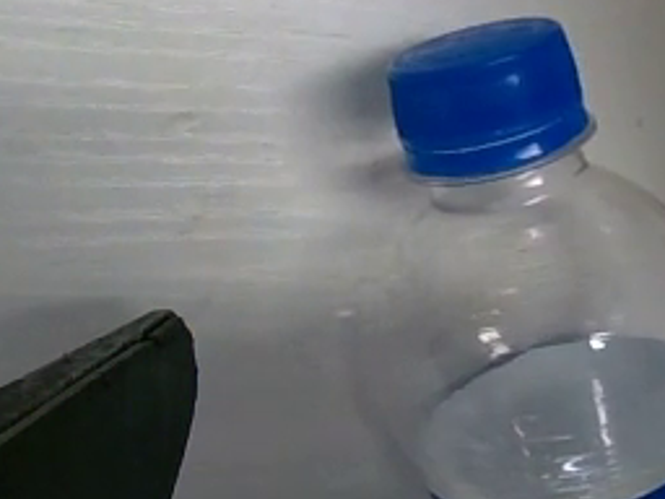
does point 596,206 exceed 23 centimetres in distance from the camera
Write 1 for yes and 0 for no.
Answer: 0
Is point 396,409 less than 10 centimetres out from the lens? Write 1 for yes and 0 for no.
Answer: 0
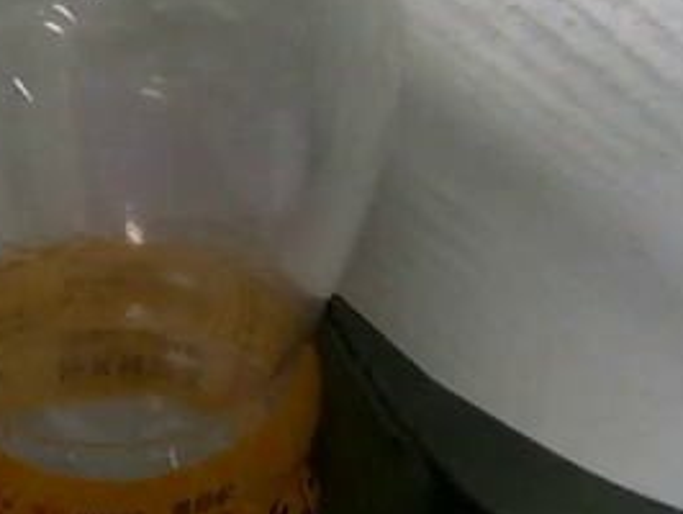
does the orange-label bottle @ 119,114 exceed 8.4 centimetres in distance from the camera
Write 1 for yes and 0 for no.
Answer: 1
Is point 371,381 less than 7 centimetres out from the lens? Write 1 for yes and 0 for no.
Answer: 0
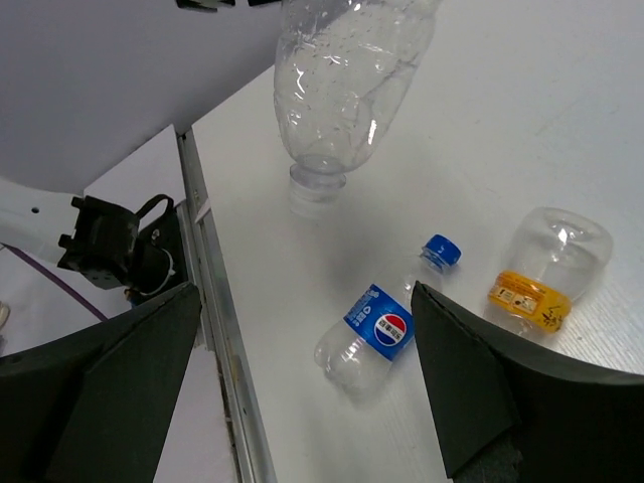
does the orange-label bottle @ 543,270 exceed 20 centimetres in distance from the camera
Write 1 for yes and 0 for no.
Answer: 1
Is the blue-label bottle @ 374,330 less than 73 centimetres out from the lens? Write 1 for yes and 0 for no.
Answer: 1
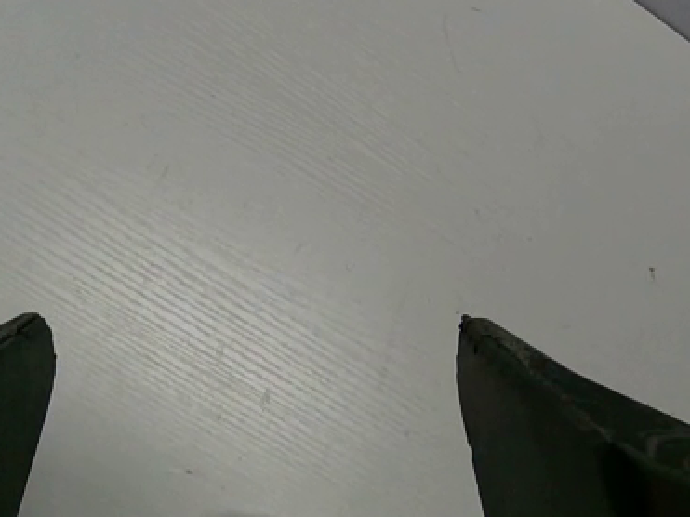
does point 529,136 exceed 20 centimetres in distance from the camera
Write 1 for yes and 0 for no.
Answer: 1
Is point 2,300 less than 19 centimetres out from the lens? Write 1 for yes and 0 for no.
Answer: 0
